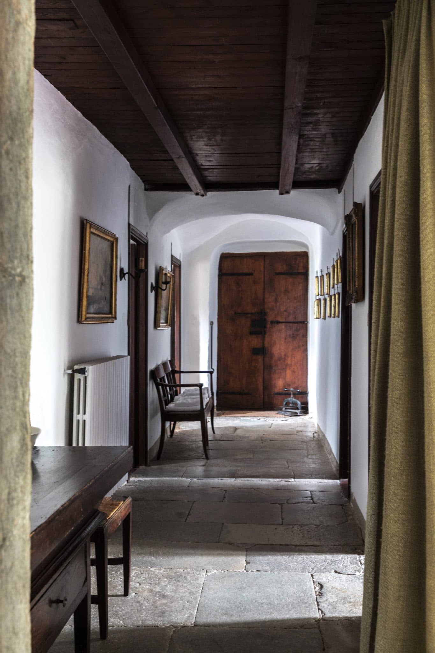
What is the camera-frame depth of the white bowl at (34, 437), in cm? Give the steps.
Edge pixels: (33, 426), (33, 448)
True size parallel to the image plane ≈ 7.6 cm
Size in pixels = 448 − 426 = 22 px
Focal length ≈ 590 px
Distance = focal length × true size ÷ size in pixels = 590 × 7.6 ÷ 22 = 203.8 cm
